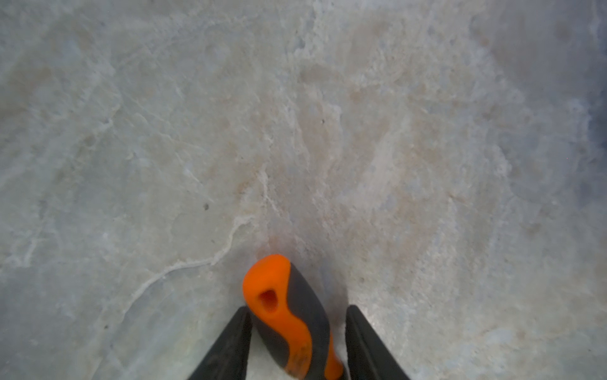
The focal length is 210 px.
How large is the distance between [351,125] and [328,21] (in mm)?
42

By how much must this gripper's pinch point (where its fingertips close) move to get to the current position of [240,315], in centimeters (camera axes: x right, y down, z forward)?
(-2.3, -0.6, -1.1)

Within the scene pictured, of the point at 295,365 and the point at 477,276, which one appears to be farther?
the point at 477,276

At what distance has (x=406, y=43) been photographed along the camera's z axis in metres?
0.093

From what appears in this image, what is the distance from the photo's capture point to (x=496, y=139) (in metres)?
0.098

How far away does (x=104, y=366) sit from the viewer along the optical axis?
0.312ft

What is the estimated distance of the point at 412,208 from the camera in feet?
0.322

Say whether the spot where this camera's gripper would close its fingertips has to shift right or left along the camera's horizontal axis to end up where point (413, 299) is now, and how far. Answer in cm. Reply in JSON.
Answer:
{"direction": "right", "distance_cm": 5.5}

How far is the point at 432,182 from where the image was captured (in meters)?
0.098

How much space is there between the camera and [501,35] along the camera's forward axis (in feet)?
0.310

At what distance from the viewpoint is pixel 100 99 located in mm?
87

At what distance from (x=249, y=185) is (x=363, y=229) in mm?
55

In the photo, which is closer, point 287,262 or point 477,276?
point 287,262

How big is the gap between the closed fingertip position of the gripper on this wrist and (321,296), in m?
0.013

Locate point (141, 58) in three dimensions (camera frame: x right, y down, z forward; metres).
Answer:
(-0.065, -0.052, 0.087)

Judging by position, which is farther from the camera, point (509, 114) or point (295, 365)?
point (509, 114)

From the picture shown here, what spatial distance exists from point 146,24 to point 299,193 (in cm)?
9.0

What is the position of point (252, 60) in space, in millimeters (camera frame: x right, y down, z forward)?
(-20, -52, 90)

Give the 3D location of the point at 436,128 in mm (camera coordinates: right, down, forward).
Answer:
(62, -27, 96)

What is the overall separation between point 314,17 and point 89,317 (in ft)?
0.510

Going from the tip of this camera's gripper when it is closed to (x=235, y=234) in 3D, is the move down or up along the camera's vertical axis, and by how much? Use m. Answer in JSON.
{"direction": "up", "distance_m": 0.034}

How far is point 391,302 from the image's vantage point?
0.101 meters

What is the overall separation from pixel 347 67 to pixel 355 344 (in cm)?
10.4

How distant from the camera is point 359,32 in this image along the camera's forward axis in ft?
0.299

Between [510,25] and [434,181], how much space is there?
0.072 metres
